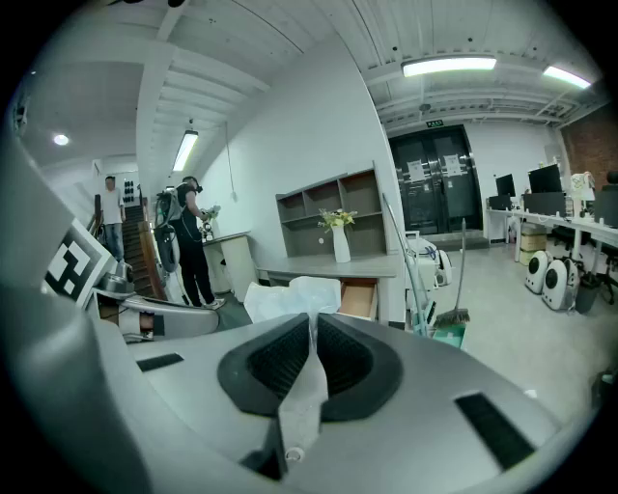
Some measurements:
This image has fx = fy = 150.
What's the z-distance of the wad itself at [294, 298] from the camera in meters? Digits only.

0.12

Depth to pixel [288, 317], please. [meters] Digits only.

0.10

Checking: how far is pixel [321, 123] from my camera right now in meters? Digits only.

1.04

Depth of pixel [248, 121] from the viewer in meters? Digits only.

1.54

